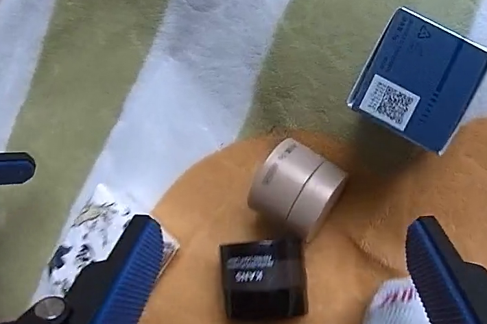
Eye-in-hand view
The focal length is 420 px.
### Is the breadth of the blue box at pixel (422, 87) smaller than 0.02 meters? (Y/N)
N

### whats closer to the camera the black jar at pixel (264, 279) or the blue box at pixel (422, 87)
From the camera's viewpoint, the closer of the black jar at pixel (264, 279) and the blue box at pixel (422, 87) is the blue box.

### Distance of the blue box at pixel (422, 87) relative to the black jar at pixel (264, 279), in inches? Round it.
The Euclidean distance from the black jar at pixel (264, 279) to the blue box at pixel (422, 87) measures 4 inches.

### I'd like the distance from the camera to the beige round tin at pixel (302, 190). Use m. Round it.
The distance from the camera to the beige round tin at pixel (302, 190) is 0.15 meters.

